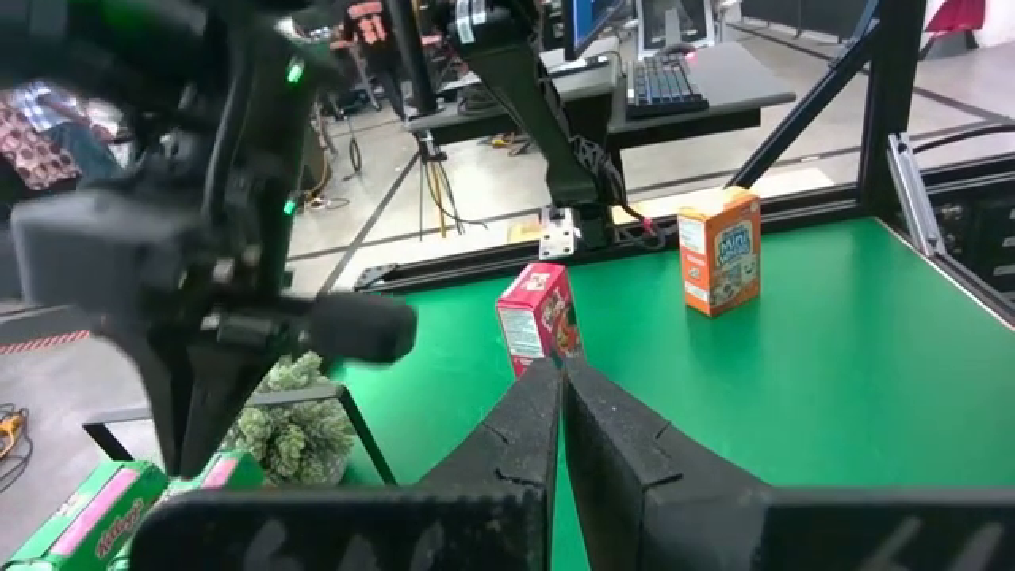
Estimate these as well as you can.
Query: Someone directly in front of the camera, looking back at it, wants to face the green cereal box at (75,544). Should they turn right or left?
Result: Right
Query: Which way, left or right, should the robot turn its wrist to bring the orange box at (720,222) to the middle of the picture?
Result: Right
